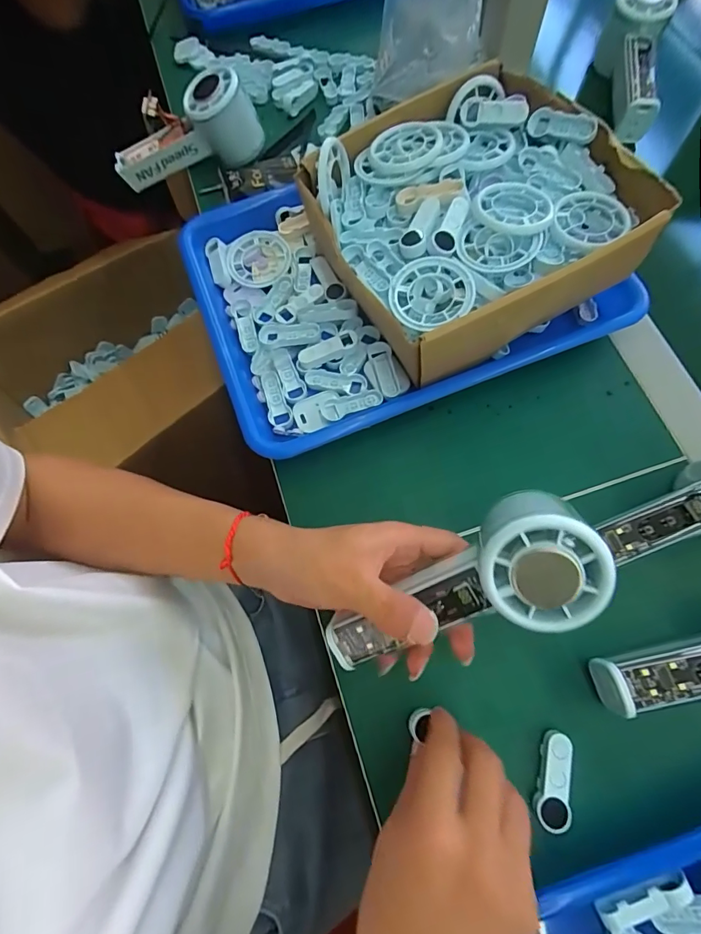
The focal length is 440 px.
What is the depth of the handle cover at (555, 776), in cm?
26.0
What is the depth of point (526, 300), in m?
0.300
